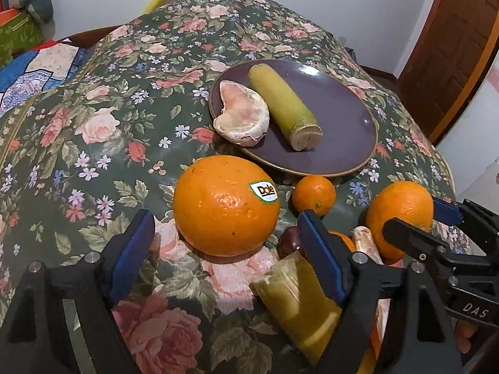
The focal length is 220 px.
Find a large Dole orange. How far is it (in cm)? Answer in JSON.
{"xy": [225, 205], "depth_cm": 11.1}
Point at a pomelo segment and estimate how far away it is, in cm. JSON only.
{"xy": [243, 118], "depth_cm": 18.8}
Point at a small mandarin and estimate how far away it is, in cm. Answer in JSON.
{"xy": [313, 196], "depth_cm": 14.8}
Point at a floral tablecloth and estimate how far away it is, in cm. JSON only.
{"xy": [100, 145], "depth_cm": 17.2}
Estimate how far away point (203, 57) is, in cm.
36.5
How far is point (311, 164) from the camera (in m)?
0.187
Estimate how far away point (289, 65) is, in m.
0.285
